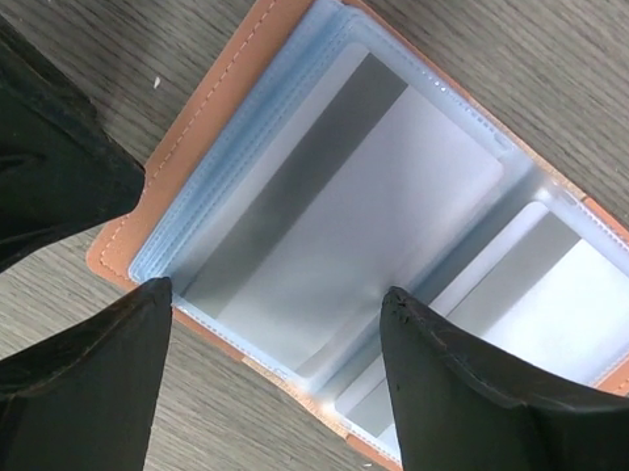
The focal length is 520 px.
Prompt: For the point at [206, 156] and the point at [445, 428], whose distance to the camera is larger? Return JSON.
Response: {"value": "point at [206, 156]"}

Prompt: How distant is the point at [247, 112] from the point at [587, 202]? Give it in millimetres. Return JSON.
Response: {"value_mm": 98}

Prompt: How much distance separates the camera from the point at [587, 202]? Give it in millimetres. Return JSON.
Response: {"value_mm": 149}

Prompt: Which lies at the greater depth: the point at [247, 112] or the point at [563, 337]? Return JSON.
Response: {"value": "point at [563, 337]"}

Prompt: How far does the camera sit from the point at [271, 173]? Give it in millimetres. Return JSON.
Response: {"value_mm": 139}

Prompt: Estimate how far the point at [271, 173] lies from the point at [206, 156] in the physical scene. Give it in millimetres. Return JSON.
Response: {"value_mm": 19}

